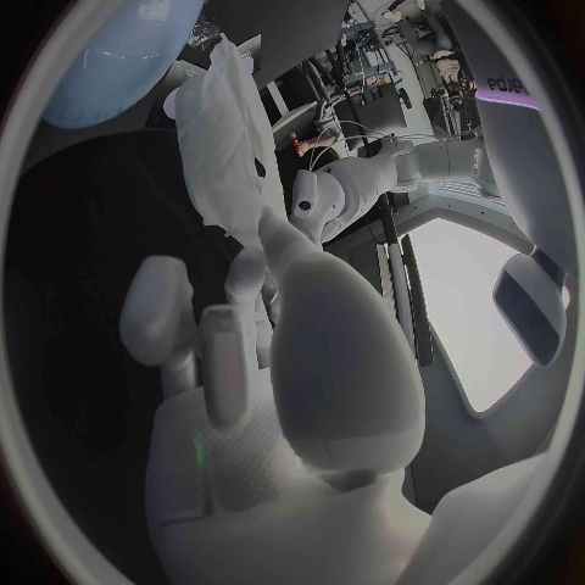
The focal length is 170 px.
Q: Do you think the point at [393, 255] or the point at [422, 335] is closer to the camera? Use a full sentence.
A: Comparing how far the point at [393, 255] and the point at [422, 335] are from the camera, the nearer is the point at [422, 335].
Q: Please determine how far apart the point at [357, 262] and the point at [393, 255] are. Measure in inches. Use a full sentence.
A: Measured point to point, the point at [357, 262] and the point at [393, 255] are 64.5 inches apart.
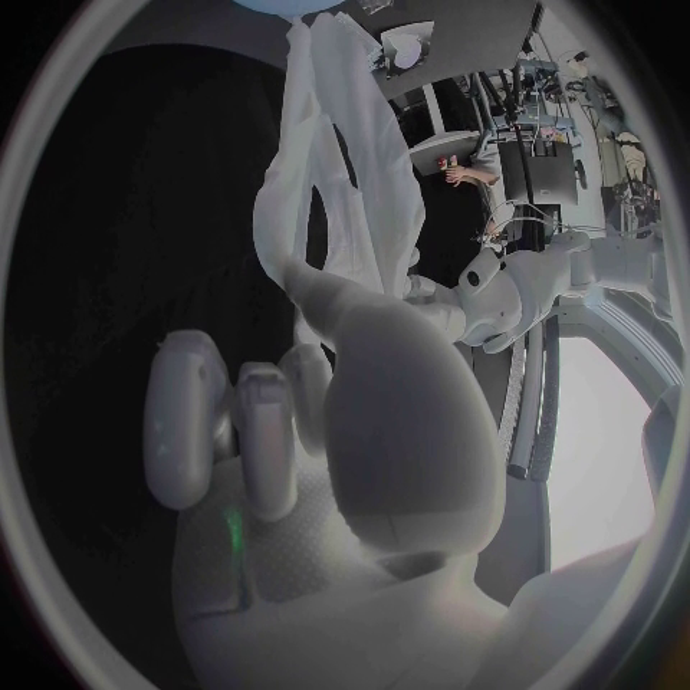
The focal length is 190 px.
Q: Do you think the point at [268, 311] or the point at [498, 245] is closer to the camera? Use a full sentence.
A: Comparing how far the point at [268, 311] and the point at [498, 245] are from the camera, the nearer is the point at [268, 311].
Q: Please determine how far apart the point at [436, 184] and the point at [272, 308] are. Measure in inches. Use a full sentence.
A: Measured point to point, the point at [436, 184] and the point at [272, 308] are 89.0 inches apart.
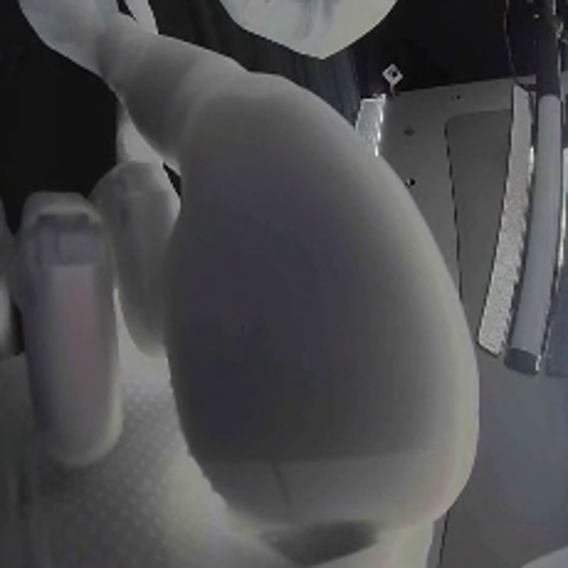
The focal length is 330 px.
Q: Do you think the point at [430, 134] or the point at [75, 166] is closer to the camera? Use a full sentence.
A: Comparing how far the point at [430, 134] and the point at [75, 166] are from the camera, the nearer is the point at [75, 166].
Q: Please determine how far apart the point at [75, 166] and the point at [430, 72] are. Measure in inches. Use a full sentence.
A: Measured point to point, the point at [75, 166] and the point at [430, 72] are 101.4 inches apart.
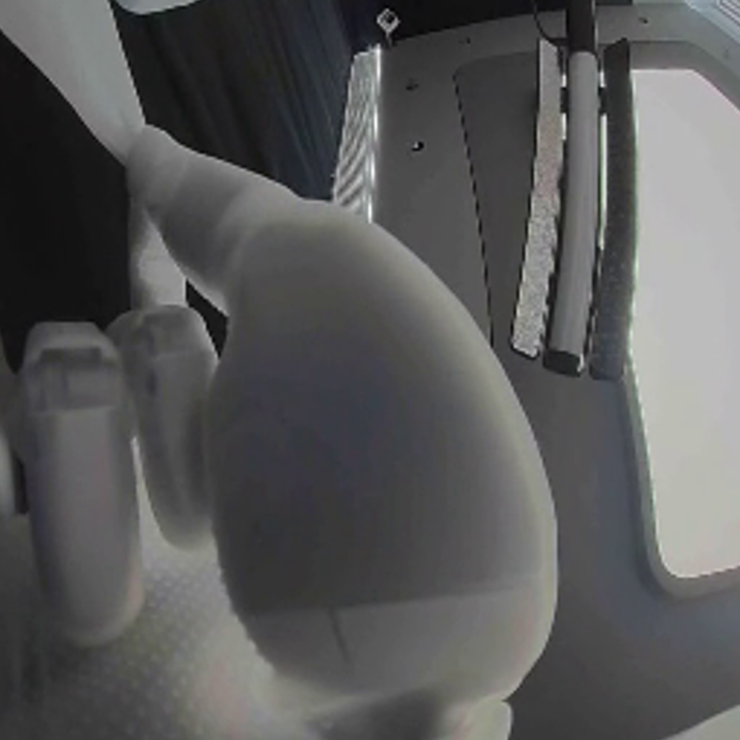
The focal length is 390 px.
Q: Do you think the point at [71, 280] or the point at [512, 227] is closer to the camera? Use a full sentence.
A: Comparing how far the point at [71, 280] and the point at [512, 227] are from the camera, the nearer is the point at [71, 280].
Q: Please determine how far apart the point at [520, 39] and the point at [515, 71] are. Measure in inches. Use a full sentence.
A: Measured point to point, the point at [520, 39] and the point at [515, 71] are 12.2 inches apart.
